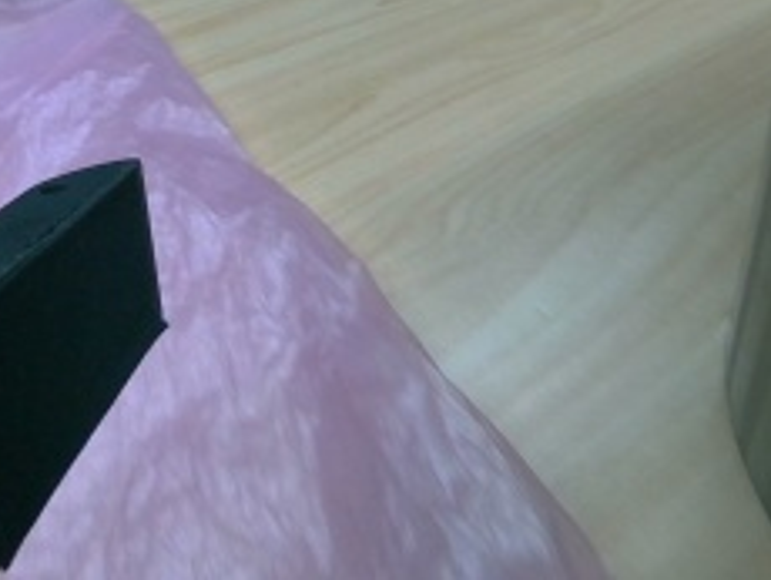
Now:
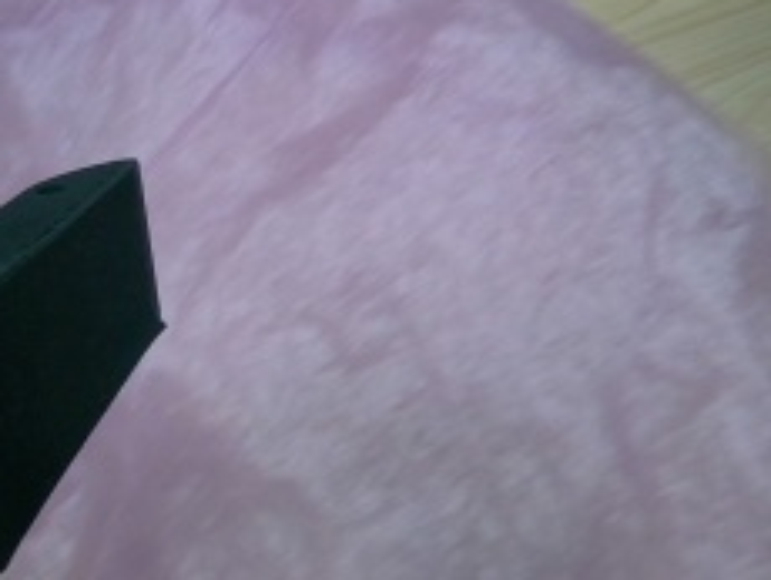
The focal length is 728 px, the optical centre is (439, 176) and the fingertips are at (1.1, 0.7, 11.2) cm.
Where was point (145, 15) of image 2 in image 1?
out of view
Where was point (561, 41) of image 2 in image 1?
[192, 194]
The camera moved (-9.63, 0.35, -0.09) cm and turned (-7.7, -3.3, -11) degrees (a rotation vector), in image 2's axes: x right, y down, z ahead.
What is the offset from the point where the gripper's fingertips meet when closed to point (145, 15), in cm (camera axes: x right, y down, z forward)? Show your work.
Same point in image 1: out of view, so can't triangulate
Estimated depth ≈ 23.7 cm
Right of the camera = (x − centre x) × depth ÷ focal length = (145 − 439) × 23.7 ÷ 728 = -9.6 cm
Down from the camera = (y − centre y) × depth ÷ focal length = (15 − 176) × 23.7 ÷ 728 = -5.2 cm
From the fingertips = (right, down, depth) − fingertips = (-9.6, -5.2, 23.7) − (1.1, 0.7, 11.2) = (-10.7, -5.9, 12.5) cm
Would closing now pinch that exact spot? no
